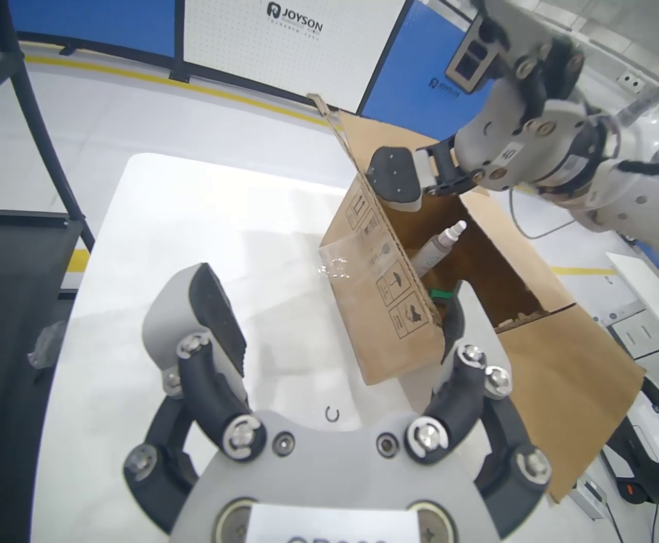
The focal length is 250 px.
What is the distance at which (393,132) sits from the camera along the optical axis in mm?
387

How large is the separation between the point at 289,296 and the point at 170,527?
31.2 centimetres

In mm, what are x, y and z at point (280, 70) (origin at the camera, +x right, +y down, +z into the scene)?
(-435, -1594, 1877)

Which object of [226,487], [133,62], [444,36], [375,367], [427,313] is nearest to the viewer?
[226,487]

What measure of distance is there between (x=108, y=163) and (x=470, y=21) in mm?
2741

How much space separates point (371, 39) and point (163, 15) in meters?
1.471

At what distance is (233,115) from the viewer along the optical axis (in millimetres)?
1715

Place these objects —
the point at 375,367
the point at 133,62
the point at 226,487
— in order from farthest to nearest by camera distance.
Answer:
the point at 133,62 > the point at 375,367 > the point at 226,487

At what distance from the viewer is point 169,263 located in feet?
1.040

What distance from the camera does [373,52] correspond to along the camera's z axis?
1.895 m

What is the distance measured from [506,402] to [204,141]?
1.826m

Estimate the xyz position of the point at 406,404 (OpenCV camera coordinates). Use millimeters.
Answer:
(98, 183, 334)

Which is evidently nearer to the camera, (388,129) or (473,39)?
(473,39)

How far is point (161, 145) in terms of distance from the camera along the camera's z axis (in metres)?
1.304

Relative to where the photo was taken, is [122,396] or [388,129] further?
[388,129]

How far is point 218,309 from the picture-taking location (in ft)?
0.316

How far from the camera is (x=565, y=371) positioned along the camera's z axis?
21.8 cm

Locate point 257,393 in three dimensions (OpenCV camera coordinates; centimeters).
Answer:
(-8.8, 13.8, 27.4)

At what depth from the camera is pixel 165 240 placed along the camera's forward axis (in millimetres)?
332

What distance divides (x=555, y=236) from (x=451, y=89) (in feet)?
7.143

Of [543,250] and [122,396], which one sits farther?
[543,250]

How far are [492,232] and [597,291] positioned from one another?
3.403m

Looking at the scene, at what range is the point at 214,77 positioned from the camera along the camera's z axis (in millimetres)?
1819
